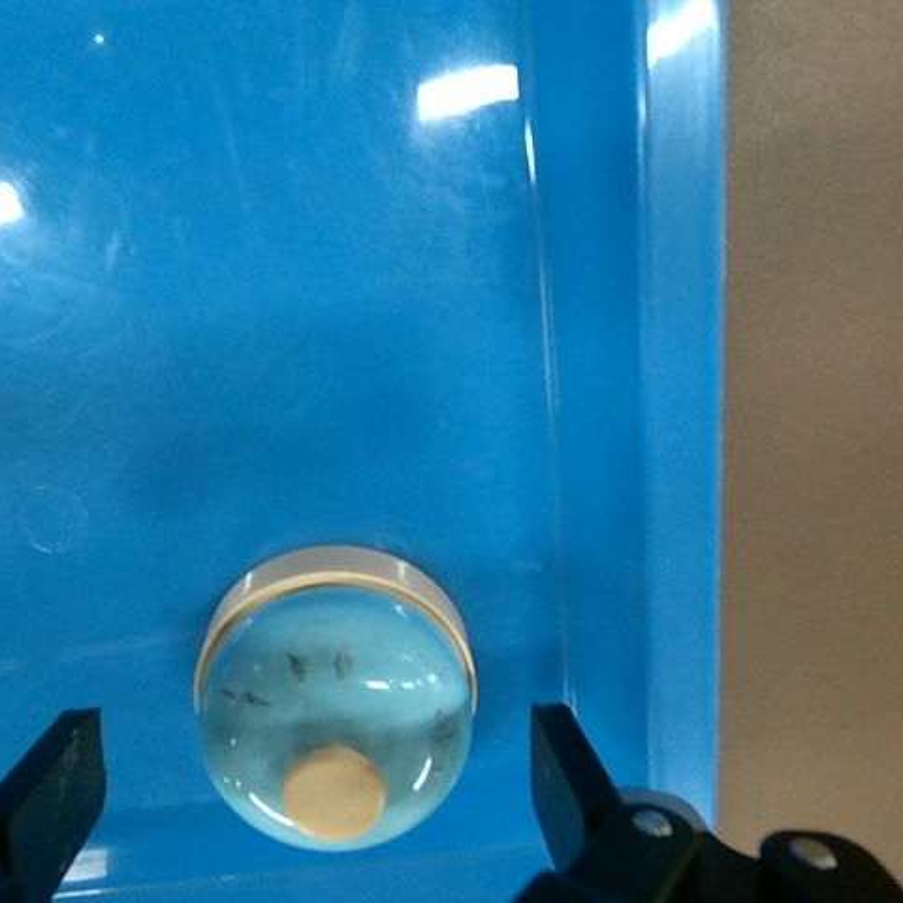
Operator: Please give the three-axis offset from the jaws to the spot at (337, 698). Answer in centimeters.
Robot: right 0.6 centimetres, up 1.6 centimetres, back 2.4 centimetres
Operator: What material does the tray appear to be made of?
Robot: It appears to be made of smooth, glossy plastic.
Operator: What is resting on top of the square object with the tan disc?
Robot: The object with the tan disc is round rather than square, and nothing appears to be resting on top of it.
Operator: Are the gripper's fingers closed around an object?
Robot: No, the gripper's fingers are apart and are not holding anything.
